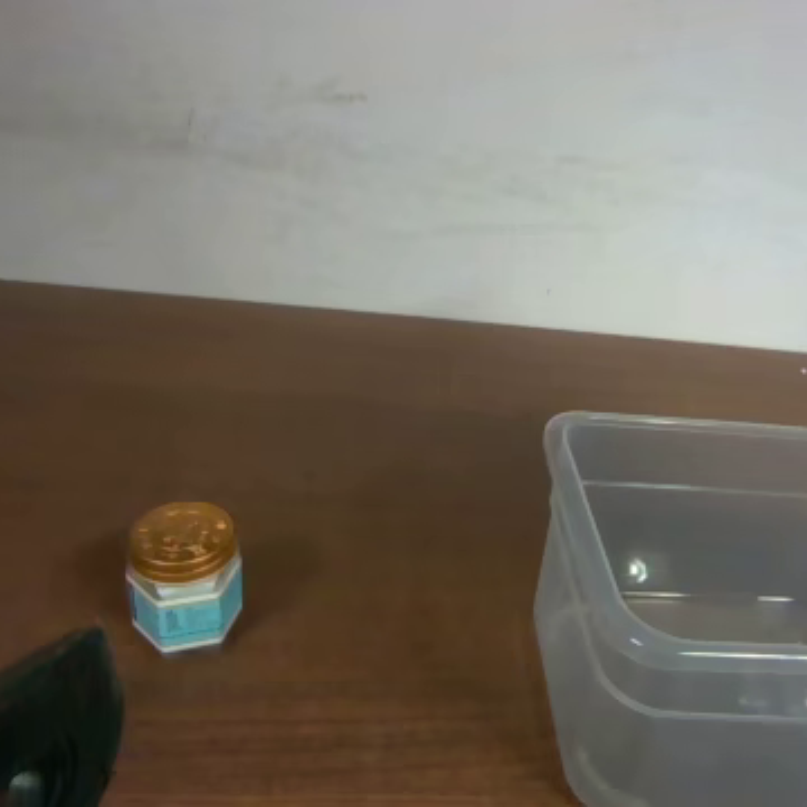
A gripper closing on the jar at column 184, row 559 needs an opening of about 0.042 m.
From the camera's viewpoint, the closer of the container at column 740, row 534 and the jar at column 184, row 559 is the jar.
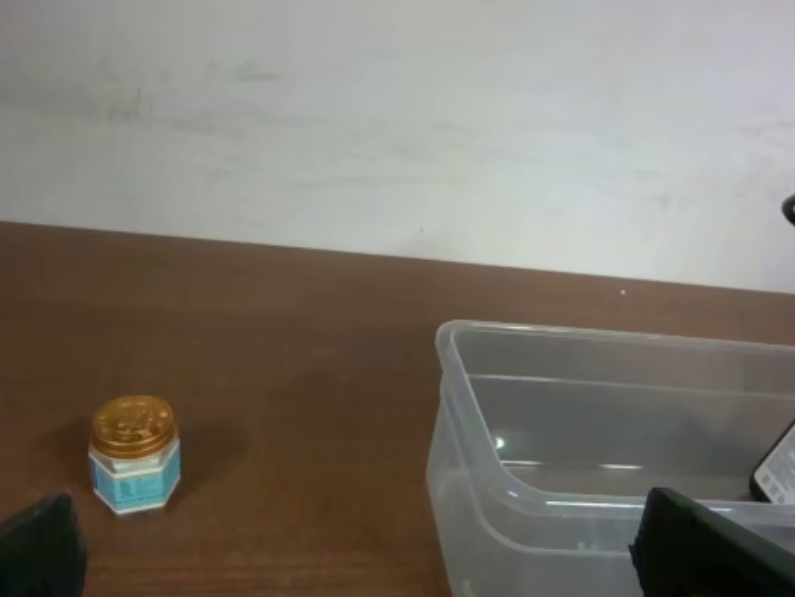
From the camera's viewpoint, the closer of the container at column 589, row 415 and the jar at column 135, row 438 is the jar.
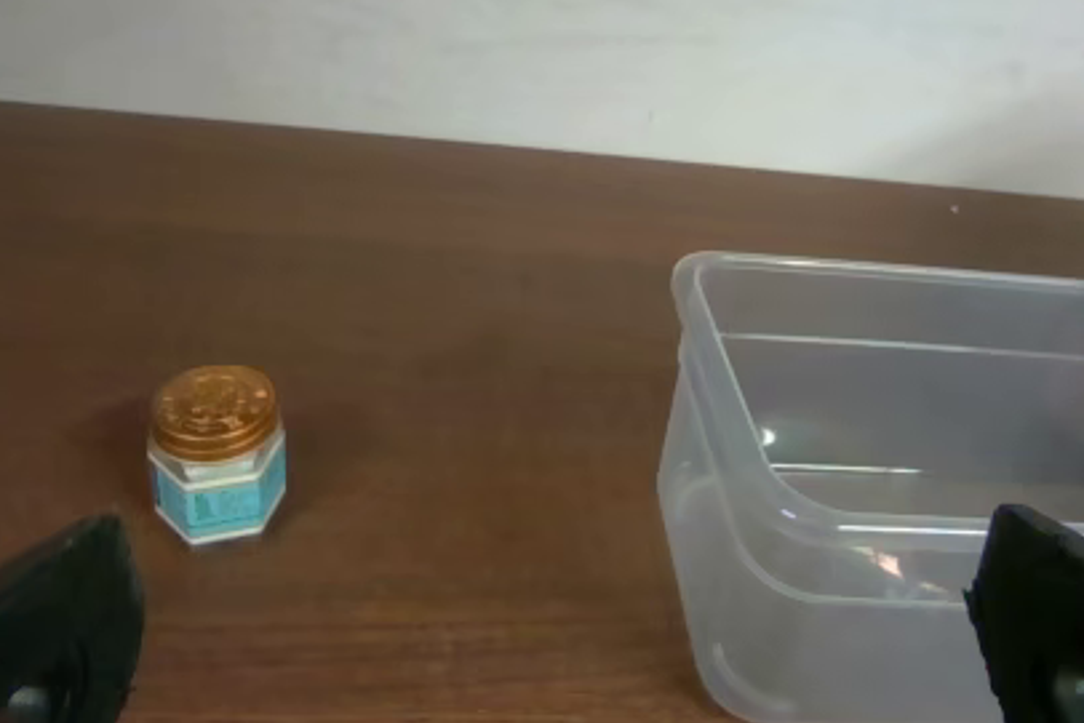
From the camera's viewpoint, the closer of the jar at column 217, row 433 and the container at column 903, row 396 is the jar.
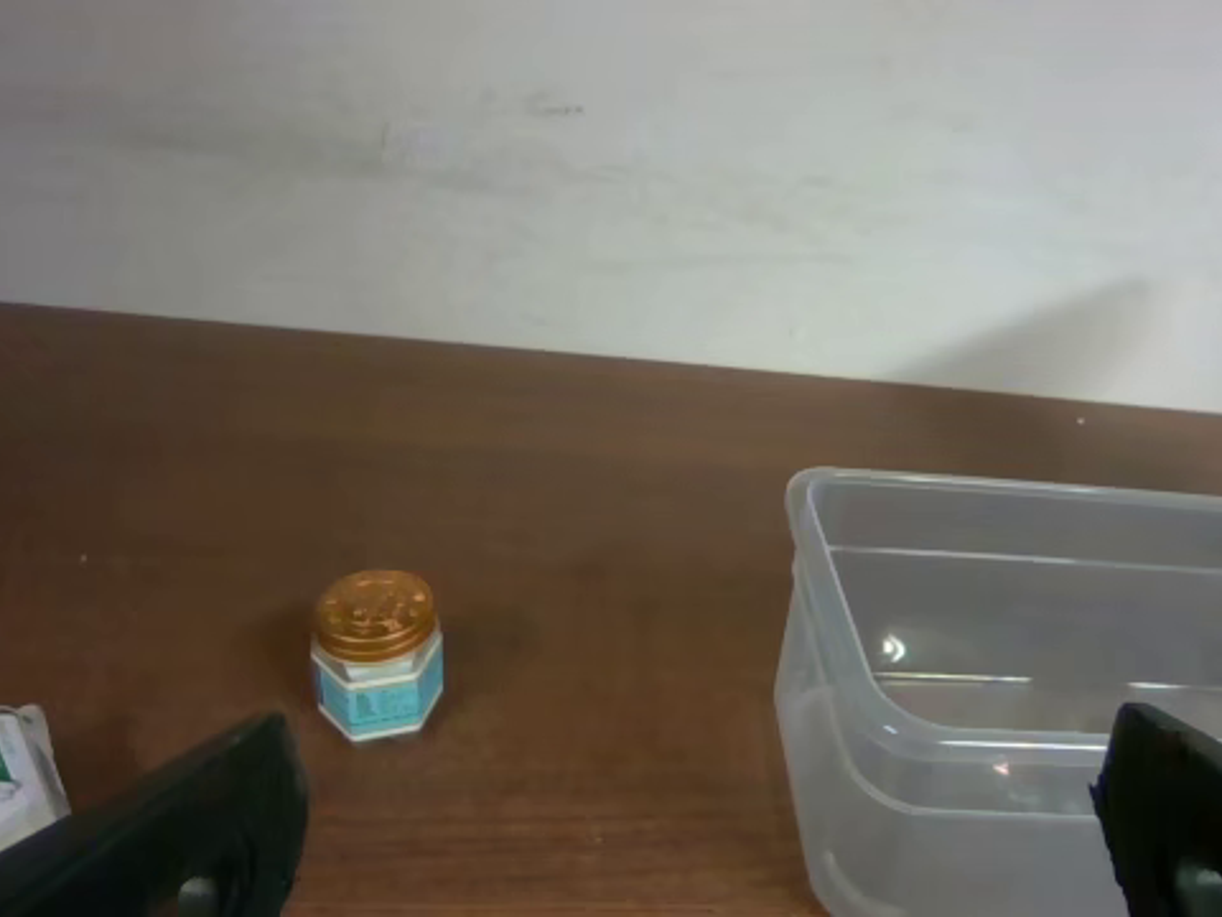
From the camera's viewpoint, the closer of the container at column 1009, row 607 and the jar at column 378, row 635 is the jar.
